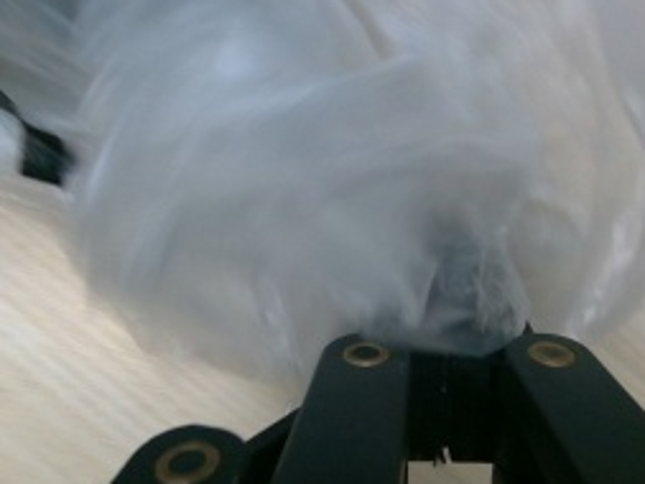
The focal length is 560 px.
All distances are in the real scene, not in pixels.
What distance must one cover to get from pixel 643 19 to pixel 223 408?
108 mm

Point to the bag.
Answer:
(411,118)

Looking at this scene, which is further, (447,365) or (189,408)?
(189,408)

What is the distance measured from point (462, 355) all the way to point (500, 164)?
0.04 m

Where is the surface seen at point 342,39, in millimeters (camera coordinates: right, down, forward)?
(4, -38, 104)

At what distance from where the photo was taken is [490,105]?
0.10 metres

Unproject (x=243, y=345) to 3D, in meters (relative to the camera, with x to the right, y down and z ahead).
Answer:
(-0.013, 0.017, 0.093)

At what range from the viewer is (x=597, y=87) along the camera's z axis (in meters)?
0.10

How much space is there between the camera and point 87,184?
9.4 cm

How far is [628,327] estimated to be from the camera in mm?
104

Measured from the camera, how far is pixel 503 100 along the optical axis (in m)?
0.10

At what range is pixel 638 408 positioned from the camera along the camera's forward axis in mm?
58

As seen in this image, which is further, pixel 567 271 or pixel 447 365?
pixel 567 271

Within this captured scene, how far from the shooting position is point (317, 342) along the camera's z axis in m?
0.09

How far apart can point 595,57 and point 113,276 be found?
9.6 centimetres

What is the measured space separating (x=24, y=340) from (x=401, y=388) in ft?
0.27

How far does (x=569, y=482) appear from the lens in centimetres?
5.2
